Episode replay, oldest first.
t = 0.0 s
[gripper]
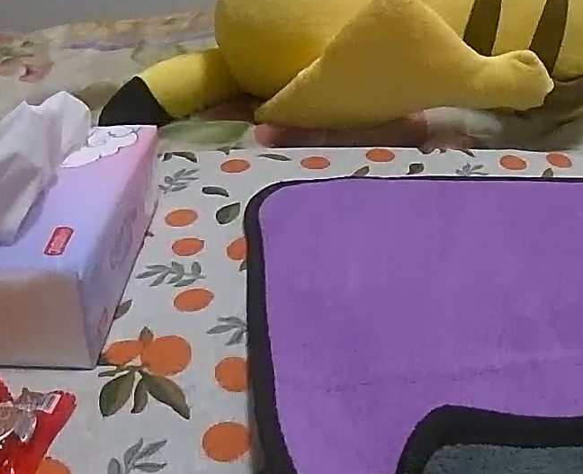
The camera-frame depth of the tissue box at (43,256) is 28 cm.
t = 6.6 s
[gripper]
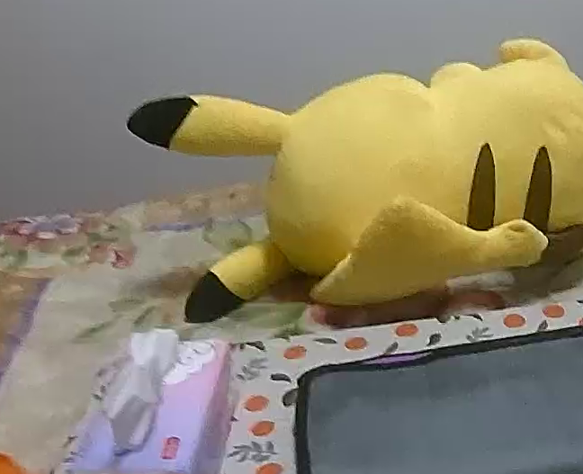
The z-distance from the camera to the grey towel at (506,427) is 44 cm.
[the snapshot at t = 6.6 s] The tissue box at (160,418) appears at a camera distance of 45 cm.
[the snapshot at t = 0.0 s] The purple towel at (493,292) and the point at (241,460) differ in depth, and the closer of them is the point at (241,460).
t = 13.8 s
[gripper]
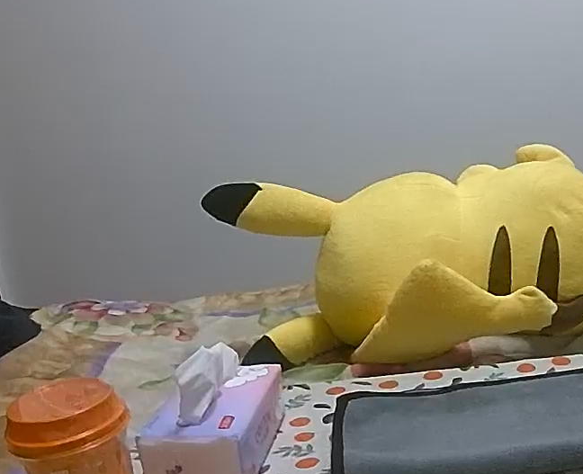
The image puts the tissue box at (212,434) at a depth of 50 cm.
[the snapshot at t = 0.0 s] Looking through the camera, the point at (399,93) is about 50 cm away.
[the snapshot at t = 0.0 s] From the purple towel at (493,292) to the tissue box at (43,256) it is 22 cm.
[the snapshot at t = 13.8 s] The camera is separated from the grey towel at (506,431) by 51 cm.
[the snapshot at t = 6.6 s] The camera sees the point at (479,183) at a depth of 66 cm.
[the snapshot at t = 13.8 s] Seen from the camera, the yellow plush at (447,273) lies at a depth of 69 cm.
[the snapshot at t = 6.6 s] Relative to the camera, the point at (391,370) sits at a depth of 54 cm.
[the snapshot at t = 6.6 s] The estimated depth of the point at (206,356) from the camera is 52 cm.
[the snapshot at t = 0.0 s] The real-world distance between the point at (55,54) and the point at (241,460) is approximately 66 cm.
